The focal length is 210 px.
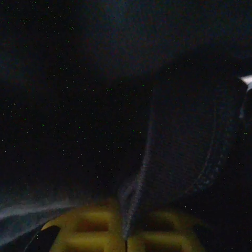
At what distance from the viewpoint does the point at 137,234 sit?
0.061 m

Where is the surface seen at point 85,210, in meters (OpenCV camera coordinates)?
(-0.014, 0.030, 0.073)

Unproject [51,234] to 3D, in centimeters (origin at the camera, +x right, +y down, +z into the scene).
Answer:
(-2.2, 3.2, 6.0)

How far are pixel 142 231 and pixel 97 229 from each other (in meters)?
0.019

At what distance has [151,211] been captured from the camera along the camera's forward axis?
0.236 feet

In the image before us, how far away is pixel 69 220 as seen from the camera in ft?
0.220

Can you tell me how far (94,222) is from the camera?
7.2cm

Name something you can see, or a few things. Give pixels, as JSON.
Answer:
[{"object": "t-shirt", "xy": [187, 147]}]

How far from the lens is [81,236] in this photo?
0.194ft

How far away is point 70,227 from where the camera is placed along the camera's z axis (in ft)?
0.210

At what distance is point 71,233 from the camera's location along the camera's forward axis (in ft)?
0.200

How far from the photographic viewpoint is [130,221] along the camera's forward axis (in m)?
0.064
